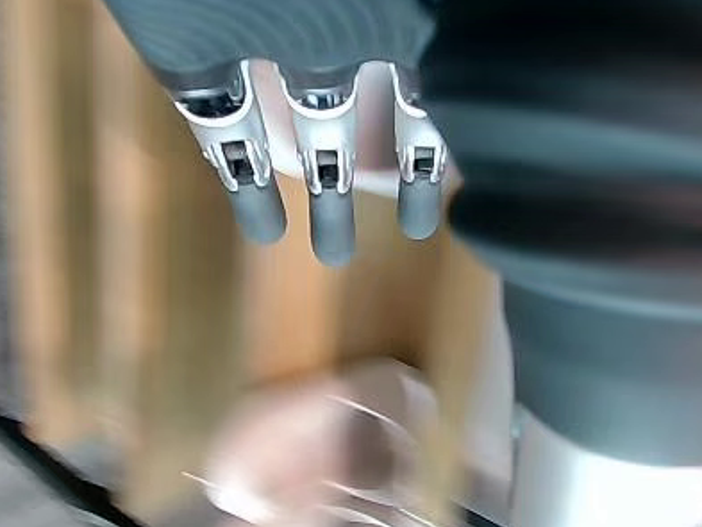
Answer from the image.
Q: Estimate how far from the lens the spot at 413,49 is.
A: Its depth is about 2.8 inches.
Q: Quick one: how much further out is the spot at 152,233 than the spot at 342,88?
A: By about 15.0 inches.
Q: distance from camera to the spot at 449,145?
A: Roughly 2.9 inches.
Q: What's the camera depth reading for the spot at 361,445?
A: About 17.4 inches.
Q: How far off is the spot at 484,122 from whoever took this picture?
A: Depth: 2.6 inches.
Q: Let me know the depth of the spot at 697,77.
A: Its depth is about 2.1 inches.
